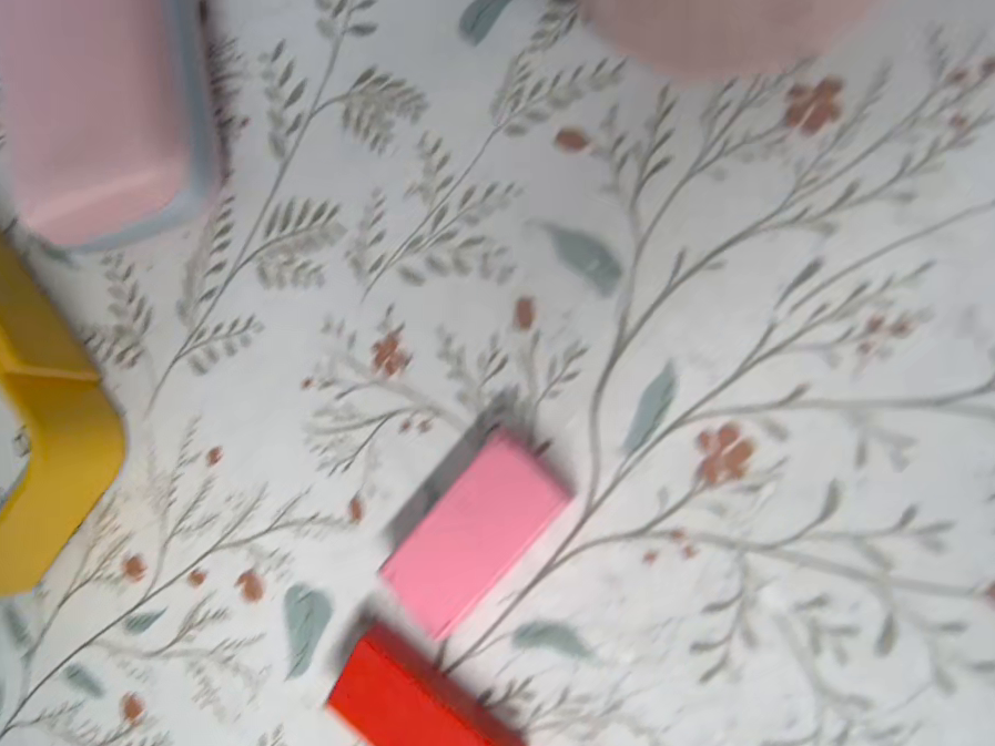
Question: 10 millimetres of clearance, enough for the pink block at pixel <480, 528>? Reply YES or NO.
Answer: NO.

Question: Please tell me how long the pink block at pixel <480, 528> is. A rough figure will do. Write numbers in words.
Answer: Sixty-three millimetres.

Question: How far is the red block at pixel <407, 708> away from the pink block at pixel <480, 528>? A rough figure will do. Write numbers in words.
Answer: Sixty-one millimetres.

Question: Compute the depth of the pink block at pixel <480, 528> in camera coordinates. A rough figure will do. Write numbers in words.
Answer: Two hundred twenty-seven millimetres.

